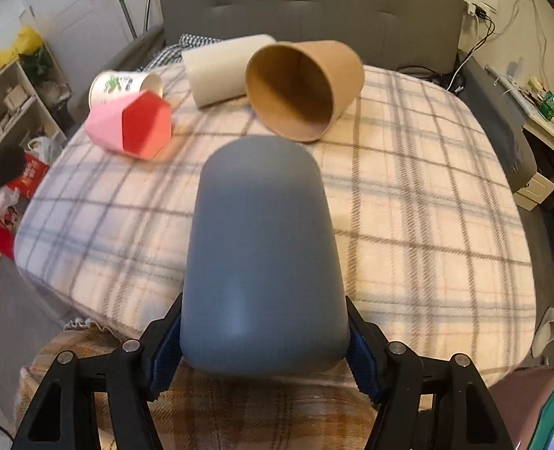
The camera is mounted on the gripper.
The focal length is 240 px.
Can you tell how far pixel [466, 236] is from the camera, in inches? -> 6.1 in.
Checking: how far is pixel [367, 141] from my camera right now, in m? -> Estimated at 0.207 m.
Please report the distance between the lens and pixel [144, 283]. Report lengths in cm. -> 14.6 cm, roughly.
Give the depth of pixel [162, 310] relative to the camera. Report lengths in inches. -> Its depth is about 5.4 in.
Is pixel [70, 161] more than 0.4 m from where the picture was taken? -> no
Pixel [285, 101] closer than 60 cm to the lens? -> yes
